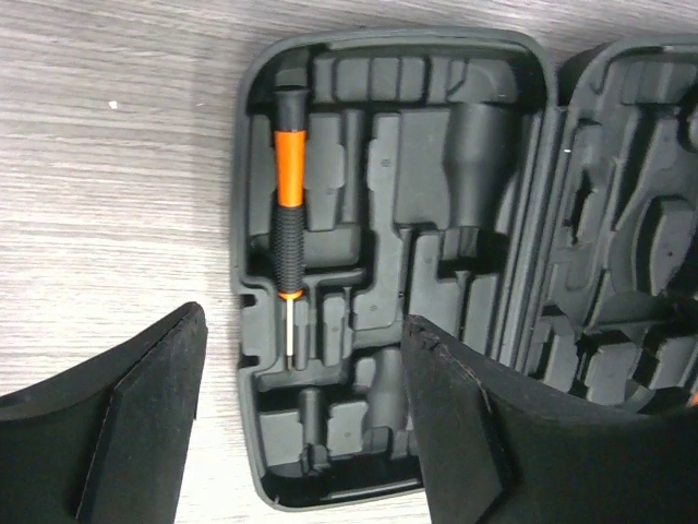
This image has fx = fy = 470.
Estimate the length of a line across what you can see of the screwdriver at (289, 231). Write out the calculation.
Actual size ≈ 13.4 cm
Endpoints: (289, 368), (291, 86)
Apparent size = √((291 − 289)² + (368 − 86)²) = 282 px
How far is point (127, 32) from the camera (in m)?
0.190
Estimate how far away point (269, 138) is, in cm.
19.1
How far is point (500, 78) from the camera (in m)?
0.215
